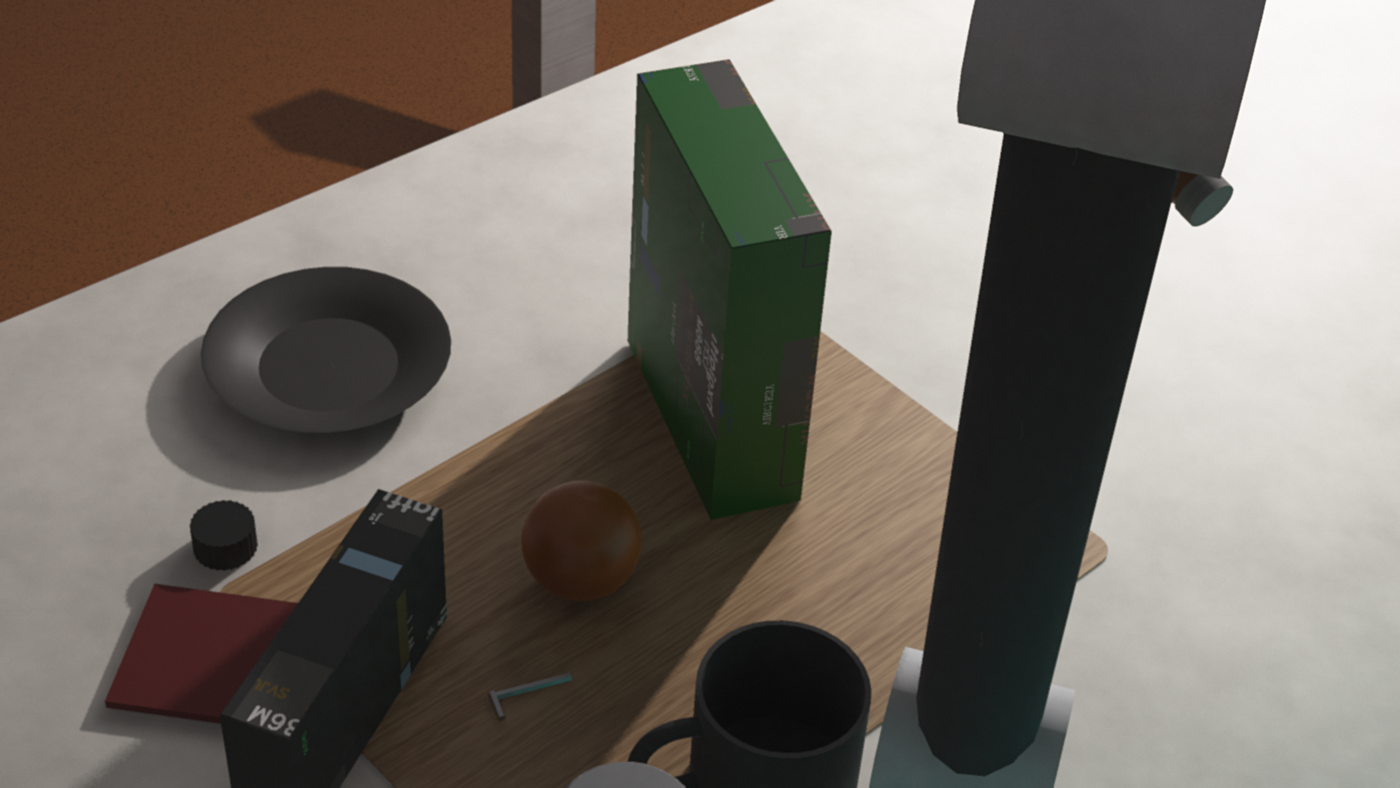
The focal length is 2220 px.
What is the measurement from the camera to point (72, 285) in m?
2.625

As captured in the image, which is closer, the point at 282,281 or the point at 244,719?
the point at 244,719

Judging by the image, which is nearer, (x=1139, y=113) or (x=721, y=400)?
(x=1139, y=113)

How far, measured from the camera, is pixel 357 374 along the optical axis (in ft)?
4.479

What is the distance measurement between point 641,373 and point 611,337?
3.9cm

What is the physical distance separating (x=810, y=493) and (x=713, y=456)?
0.082 metres

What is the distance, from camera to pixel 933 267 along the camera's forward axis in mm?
1474

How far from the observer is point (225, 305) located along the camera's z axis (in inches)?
54.46

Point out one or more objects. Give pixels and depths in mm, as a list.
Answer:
- cap (223, 535): 1241 mm
- hex key (522, 690): 1190 mm

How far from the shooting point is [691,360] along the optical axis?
1.267 meters

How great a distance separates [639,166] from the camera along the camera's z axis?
129.5 centimetres

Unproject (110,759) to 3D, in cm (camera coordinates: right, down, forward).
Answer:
(-30.6, 18.9, 115.0)

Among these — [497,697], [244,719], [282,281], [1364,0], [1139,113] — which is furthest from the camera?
[1364,0]

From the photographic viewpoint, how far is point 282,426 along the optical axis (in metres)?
1.308

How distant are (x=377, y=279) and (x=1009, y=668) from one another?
2.072 feet

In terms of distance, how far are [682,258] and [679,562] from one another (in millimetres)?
174

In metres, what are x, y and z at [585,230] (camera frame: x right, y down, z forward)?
(-0.077, -0.109, 1.484)

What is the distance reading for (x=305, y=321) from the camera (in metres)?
1.398
